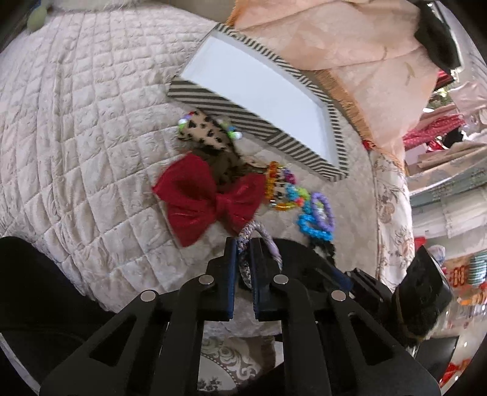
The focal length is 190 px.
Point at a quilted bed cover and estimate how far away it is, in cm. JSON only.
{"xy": [88, 118], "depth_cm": 13.4}
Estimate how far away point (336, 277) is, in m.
0.158
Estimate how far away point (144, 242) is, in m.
0.147
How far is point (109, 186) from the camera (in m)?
0.137
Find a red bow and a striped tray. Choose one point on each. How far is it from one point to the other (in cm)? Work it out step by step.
Red bow: at (186, 185), depth ~ 15.2 cm
Striped tray: at (185, 91), depth ~ 18.2 cm
Offset across the image ~ 11.3 cm
Depth offset = 18.2 - 15.2 = 3.0 cm
Straight-line distance = sqrt(offset across the image**2 + depth offset**2) = sqrt(11.3**2 + 3.0**2) = 11.7 cm
